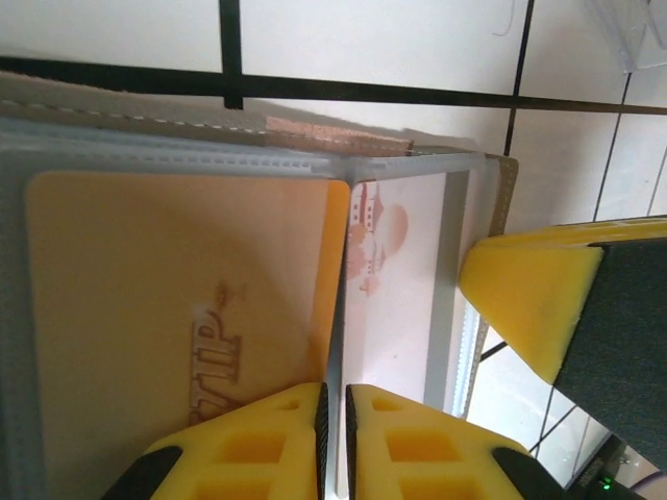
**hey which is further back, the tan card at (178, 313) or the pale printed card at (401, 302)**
pale printed card

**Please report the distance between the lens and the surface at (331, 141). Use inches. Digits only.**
4

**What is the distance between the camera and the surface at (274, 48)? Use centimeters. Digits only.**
8

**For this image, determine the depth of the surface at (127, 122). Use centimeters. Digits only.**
6

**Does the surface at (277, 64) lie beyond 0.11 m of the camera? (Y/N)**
N.

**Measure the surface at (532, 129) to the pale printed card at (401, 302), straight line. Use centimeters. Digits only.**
9

